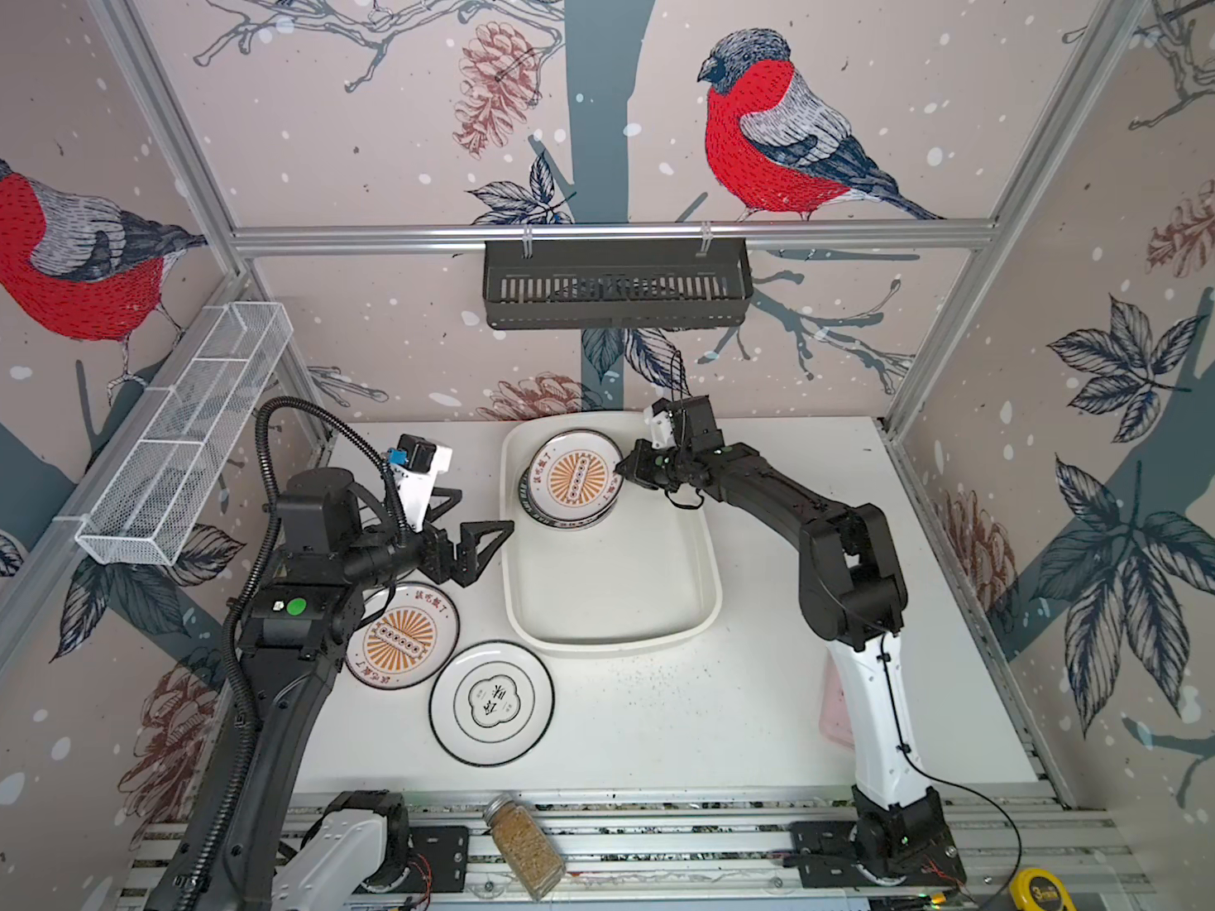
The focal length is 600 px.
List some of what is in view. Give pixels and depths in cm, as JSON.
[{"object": "glass jar of grains", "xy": [538, 865], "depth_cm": 70.1}, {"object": "front white black-line plate", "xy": [492, 702], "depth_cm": 87.1}, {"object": "yellow tape measure", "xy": [1039, 897], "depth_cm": 69.7}, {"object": "black hanging wire basket", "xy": [705, 280], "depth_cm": 96.1}]
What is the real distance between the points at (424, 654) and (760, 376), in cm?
81.0
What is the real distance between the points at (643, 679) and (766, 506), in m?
0.35
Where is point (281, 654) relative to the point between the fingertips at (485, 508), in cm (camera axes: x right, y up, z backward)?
-12.6, -10.4, 22.7
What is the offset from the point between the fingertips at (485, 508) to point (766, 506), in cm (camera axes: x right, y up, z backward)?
33.1, 0.1, -1.0
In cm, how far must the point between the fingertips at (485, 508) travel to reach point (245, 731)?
33.2
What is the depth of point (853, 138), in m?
0.87
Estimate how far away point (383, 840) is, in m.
0.65
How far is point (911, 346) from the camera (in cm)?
112.8
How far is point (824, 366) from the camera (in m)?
1.17
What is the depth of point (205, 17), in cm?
74.2
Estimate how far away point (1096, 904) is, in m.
0.73
